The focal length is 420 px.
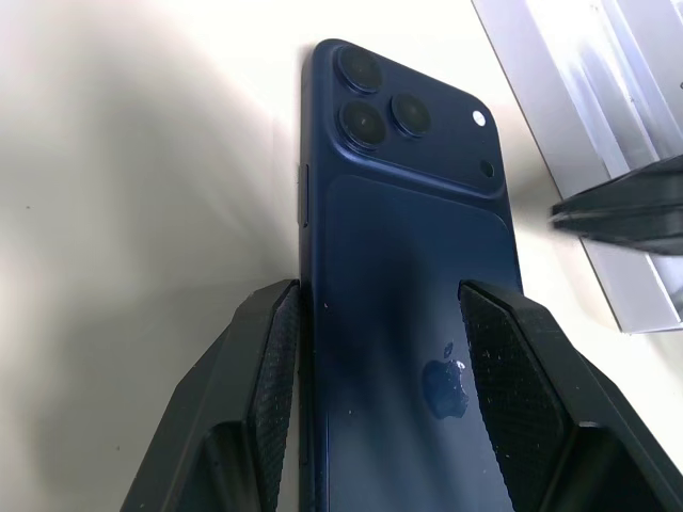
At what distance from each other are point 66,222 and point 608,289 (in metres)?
0.211

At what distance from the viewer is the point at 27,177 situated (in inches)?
3.64

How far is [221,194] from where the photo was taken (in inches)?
4.42

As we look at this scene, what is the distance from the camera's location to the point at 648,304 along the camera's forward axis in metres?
0.185

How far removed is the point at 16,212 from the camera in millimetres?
90

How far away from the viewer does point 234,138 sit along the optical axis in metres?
0.119

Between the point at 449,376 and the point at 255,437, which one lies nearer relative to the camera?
the point at 255,437

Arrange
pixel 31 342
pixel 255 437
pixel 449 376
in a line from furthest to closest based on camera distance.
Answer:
pixel 449 376, pixel 31 342, pixel 255 437

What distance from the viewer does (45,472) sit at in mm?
79

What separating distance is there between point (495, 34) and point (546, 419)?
0.642 feet

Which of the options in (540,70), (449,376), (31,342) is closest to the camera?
(31,342)

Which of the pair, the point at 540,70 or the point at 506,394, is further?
the point at 540,70

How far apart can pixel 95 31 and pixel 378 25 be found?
0.100m

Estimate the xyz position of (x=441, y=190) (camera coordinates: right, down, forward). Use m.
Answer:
(0.033, -0.023, 0.142)

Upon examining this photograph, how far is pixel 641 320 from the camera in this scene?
0.618 feet

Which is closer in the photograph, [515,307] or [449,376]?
[515,307]

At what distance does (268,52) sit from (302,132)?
30mm

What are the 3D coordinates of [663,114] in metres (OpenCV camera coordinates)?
(0.185, -0.083, 0.241)

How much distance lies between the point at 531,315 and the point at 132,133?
0.334 ft

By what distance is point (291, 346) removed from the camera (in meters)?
0.092

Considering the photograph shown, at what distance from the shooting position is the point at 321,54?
130mm

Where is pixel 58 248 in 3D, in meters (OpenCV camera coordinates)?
(-0.062, -0.002, 0.091)
